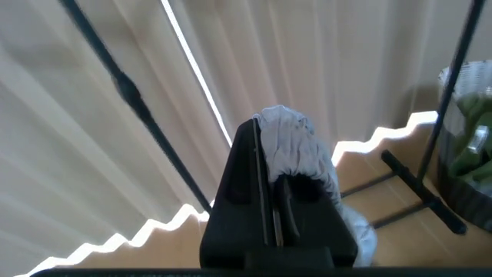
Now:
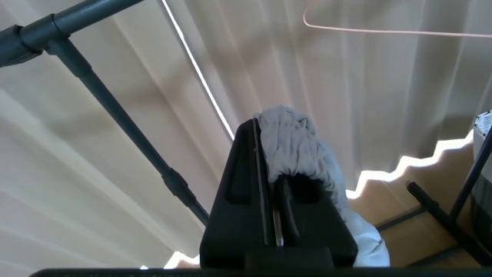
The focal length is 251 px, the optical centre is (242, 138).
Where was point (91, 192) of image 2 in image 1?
[58, 140]
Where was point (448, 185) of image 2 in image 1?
[419, 154]
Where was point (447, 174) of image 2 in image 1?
[419, 144]
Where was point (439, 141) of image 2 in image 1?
[412, 114]
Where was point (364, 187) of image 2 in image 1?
[340, 158]
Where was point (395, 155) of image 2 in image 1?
[370, 125]
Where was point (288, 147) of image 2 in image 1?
on the gripper
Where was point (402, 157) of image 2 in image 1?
[377, 128]
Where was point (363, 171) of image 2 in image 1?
[339, 142]
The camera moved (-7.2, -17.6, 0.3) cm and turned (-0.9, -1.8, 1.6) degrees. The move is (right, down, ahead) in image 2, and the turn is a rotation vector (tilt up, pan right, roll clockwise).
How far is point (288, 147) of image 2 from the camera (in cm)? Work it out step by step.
Match in image 1: it moves with the camera, so can't triangulate
Depth ≈ 8.9 cm
